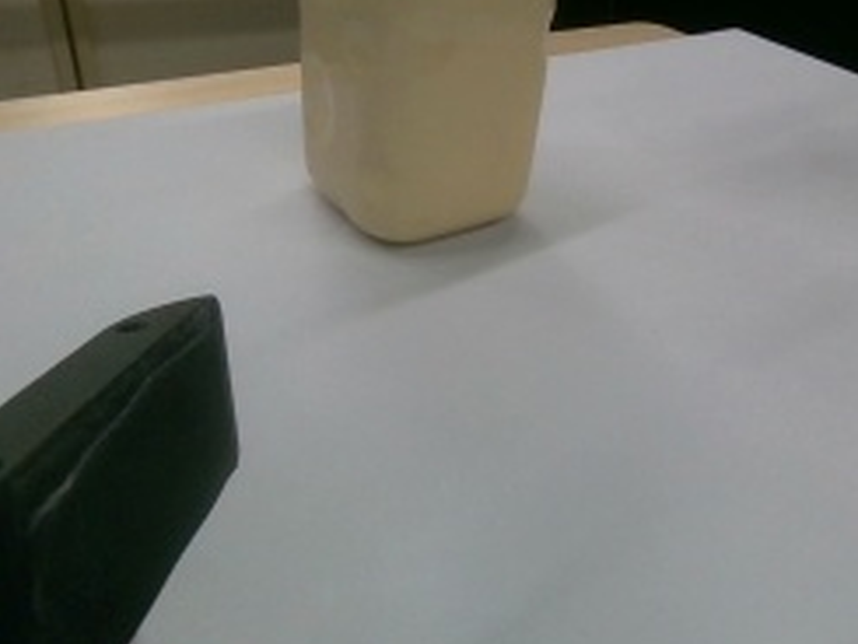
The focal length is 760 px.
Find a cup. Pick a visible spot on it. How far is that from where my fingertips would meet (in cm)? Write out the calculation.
Where the fingertips would meet: pixel (585, 317), depth ≈ 11.2 cm
Cup: pixel (425, 40), depth ≈ 26.3 cm
Forward = object depth − fingertip depth = 26.3 − 11.2 = 15.1 cm
Right of the fingertips ≈ -4.1 cm
Down from the fingertips ≈ -8.7 cm
Total distance = √(forward² + right² + down²) = √(15.1² + (-4.1)² + (-8.7)²) = 17.9 cm
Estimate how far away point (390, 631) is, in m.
0.18
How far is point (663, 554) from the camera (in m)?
0.20
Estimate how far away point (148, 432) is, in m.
0.07
